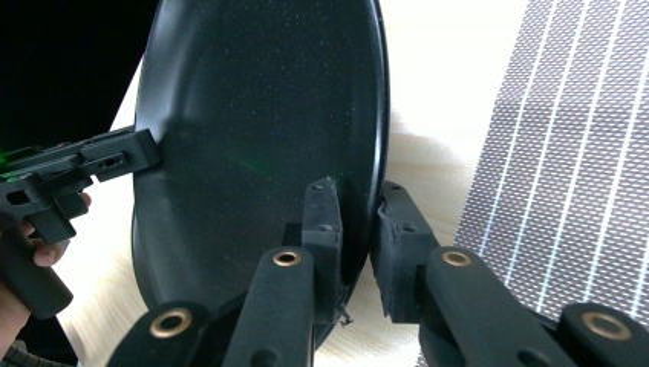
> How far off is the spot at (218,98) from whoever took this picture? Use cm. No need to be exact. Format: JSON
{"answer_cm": 20}
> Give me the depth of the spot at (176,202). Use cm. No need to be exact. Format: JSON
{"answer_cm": 22}
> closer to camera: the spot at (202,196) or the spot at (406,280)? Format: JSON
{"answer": "spot at (406,280)"}
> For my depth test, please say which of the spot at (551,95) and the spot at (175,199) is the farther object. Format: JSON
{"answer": "spot at (175,199)"}
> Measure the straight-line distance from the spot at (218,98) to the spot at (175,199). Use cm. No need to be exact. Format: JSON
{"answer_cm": 7}
